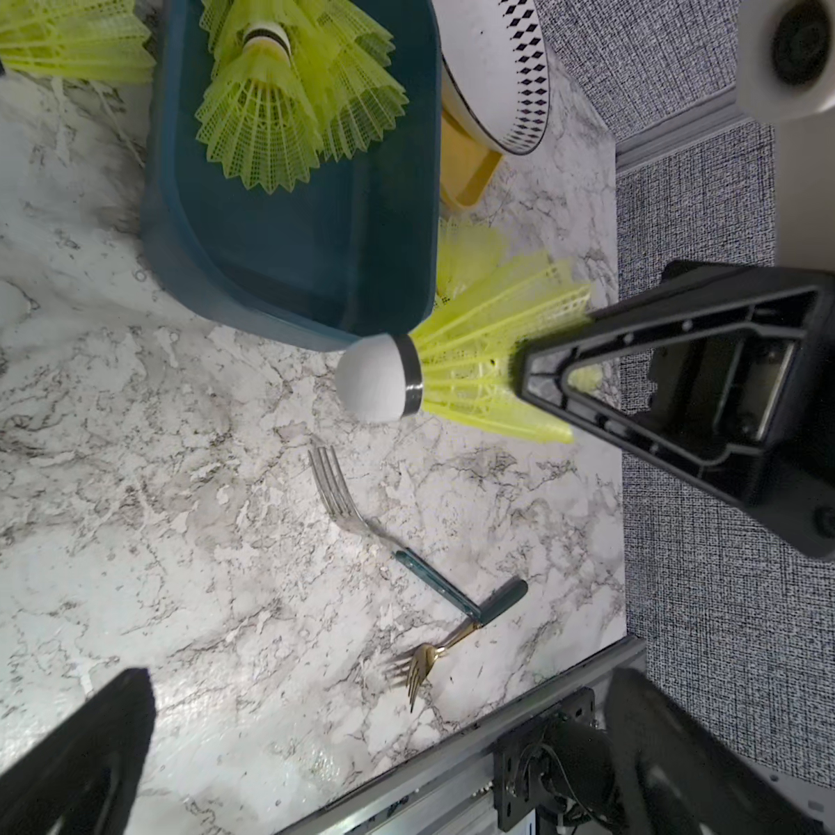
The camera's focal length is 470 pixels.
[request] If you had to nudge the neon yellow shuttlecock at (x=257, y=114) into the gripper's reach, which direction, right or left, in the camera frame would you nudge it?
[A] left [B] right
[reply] [B]
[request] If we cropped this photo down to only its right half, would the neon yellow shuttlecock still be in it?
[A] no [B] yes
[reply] [A]
